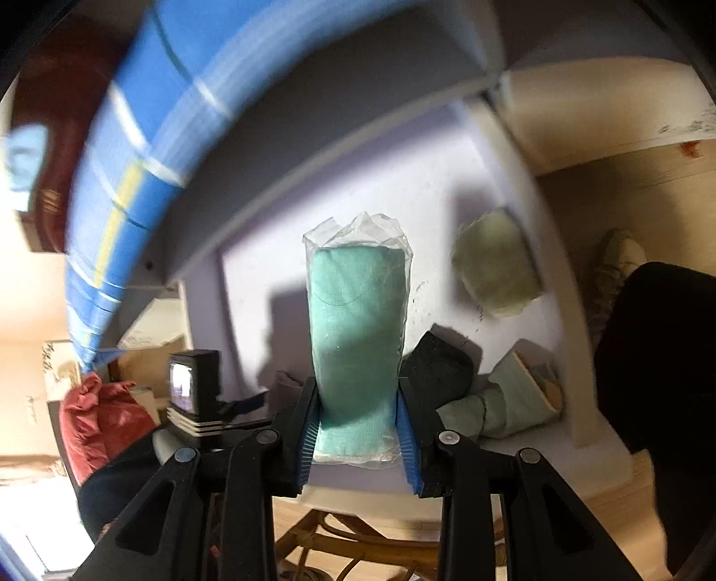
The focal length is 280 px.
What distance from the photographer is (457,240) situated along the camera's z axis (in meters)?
0.22

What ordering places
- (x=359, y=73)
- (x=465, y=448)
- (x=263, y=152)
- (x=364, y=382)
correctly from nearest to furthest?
(x=465, y=448), (x=364, y=382), (x=359, y=73), (x=263, y=152)

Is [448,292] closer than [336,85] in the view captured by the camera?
No

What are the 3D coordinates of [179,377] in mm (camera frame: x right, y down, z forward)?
(-167, 64, 222)

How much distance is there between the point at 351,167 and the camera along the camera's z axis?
264 mm

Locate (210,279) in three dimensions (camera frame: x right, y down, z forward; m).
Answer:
(-0.214, -0.048, 0.375)

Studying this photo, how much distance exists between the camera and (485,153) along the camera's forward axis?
193 mm

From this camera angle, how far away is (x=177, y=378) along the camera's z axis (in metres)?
0.22

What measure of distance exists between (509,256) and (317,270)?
0.17 m

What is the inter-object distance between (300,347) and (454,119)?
11.74 inches

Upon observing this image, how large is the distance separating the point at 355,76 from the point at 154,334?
2.330 feet

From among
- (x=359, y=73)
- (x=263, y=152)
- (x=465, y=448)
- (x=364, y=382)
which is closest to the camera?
(x=465, y=448)

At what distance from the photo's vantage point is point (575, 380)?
15.6 centimetres

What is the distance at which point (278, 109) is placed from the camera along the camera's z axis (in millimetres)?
194

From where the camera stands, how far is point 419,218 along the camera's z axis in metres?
0.23

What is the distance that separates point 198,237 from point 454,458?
320 millimetres

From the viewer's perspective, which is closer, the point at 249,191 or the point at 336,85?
the point at 336,85

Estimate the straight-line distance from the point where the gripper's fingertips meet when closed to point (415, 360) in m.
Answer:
0.12

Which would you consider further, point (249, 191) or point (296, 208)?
point (296, 208)

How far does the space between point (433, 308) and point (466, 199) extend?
100 mm

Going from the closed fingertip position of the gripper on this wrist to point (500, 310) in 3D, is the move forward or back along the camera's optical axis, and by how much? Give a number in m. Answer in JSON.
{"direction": "forward", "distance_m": 0.074}

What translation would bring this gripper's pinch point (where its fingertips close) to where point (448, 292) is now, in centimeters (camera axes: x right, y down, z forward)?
(8.0, -5.3, 9.8)

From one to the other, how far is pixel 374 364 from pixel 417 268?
0.510ft

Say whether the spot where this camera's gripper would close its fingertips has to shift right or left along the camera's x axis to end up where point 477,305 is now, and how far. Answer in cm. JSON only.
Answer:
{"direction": "right", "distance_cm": 10.2}

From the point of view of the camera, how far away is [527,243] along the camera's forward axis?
0.18 metres

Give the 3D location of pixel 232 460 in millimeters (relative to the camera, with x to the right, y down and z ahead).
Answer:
(-34, 42, 64)

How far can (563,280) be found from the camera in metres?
0.16
